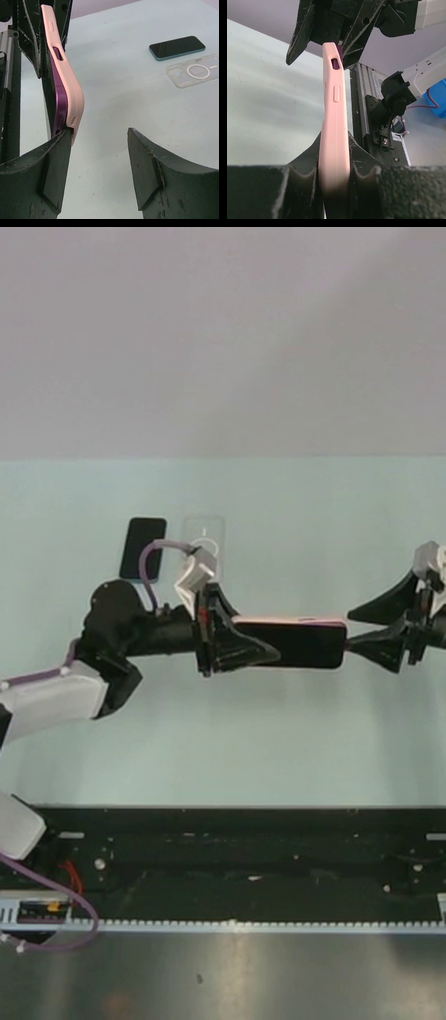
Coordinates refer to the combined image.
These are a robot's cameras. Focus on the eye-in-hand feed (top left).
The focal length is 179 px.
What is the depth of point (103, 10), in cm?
77.7
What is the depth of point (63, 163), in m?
0.115
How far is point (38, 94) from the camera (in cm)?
48.5
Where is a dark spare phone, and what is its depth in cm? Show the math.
Location: (177, 47)
Edge pixels: (151, 53), (201, 42)
Size in pixels = √((201 - 151)² + (53 - 42)²) = 51 px
Physical size ≈ 15.2 cm
Distance from the camera = focal length · physical size / size in pixels = 179 · 15.2 / 51 = 53.3 cm
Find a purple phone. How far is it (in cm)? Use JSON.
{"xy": [58, 107], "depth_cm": 12.1}
